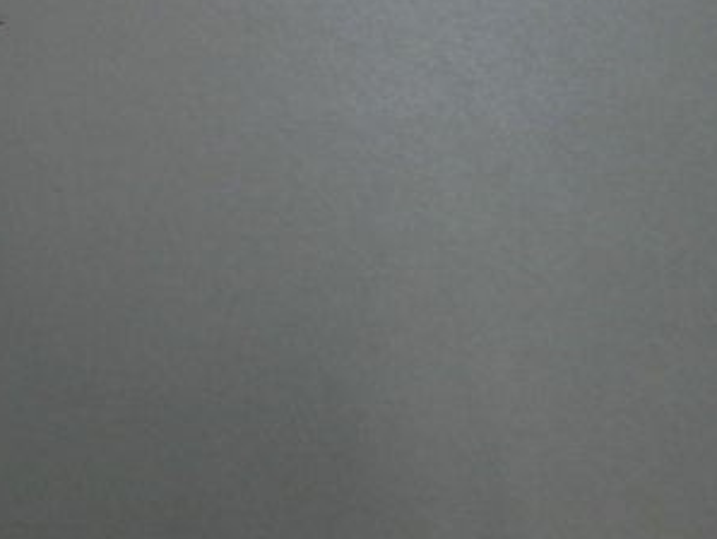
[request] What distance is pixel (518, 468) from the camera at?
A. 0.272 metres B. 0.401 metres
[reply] A. 0.272 metres
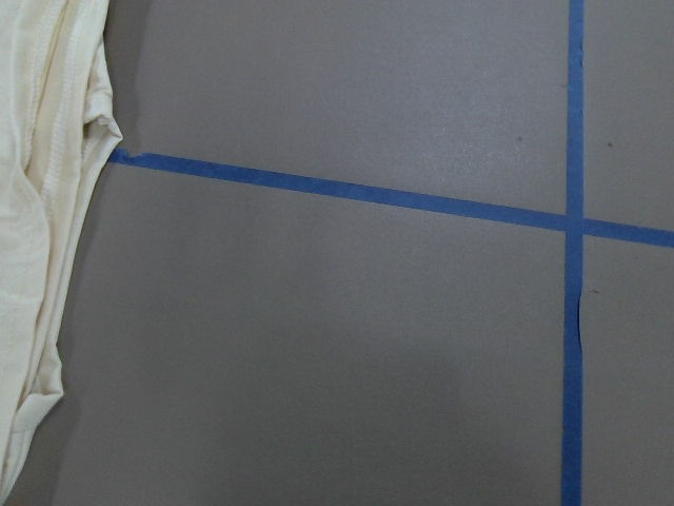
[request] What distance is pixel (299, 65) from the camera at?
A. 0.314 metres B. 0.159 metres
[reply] A. 0.314 metres
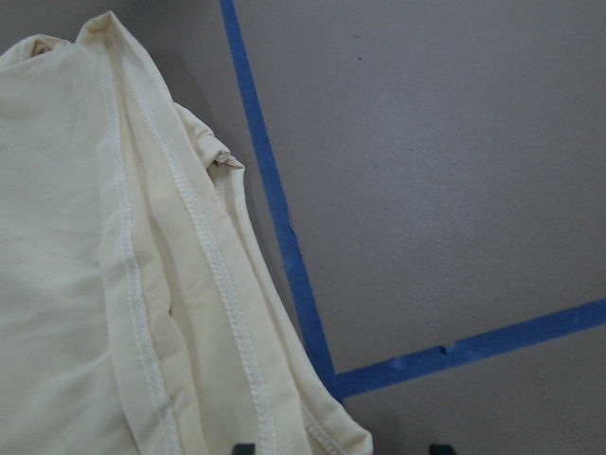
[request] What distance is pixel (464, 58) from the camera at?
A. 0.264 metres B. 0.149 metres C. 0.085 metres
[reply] A. 0.264 metres
